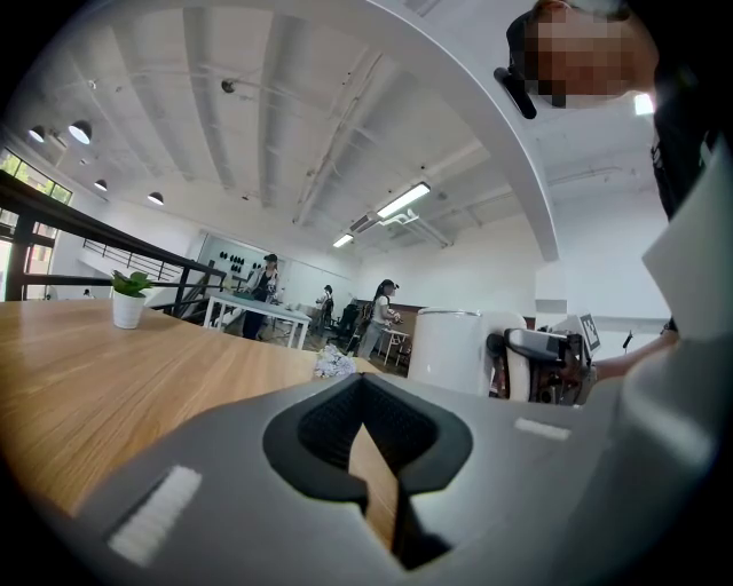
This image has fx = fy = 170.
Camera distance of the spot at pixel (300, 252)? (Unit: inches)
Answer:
230 inches
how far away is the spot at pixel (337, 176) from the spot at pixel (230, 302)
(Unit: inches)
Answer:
127 inches
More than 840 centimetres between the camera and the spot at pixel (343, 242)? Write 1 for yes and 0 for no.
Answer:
0
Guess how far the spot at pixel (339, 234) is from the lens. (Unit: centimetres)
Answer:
592 centimetres
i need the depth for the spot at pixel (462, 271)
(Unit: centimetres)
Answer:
323 centimetres
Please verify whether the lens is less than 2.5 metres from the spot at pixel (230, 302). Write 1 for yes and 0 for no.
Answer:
1
